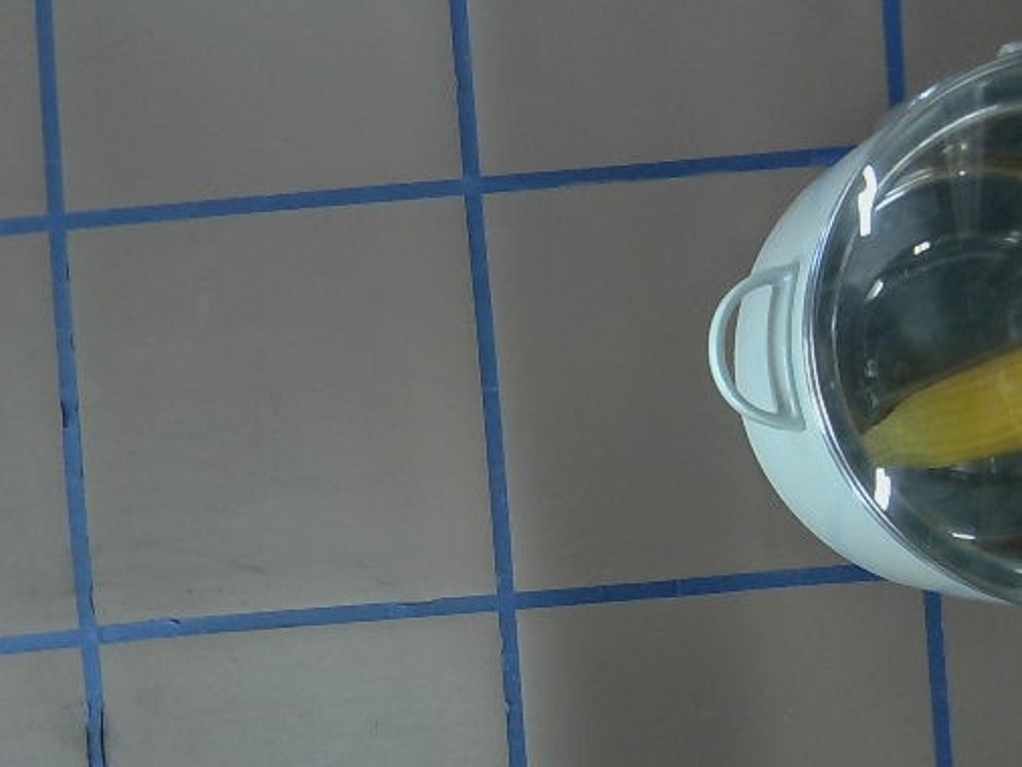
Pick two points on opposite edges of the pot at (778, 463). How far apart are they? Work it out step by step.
Actual span ≈ 22.1 cm
Edges: (923, 91), (923, 588)
Span in the image = 588 - 91 = 497 px
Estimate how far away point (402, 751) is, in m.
0.531
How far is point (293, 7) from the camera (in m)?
0.533
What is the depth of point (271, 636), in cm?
53.2
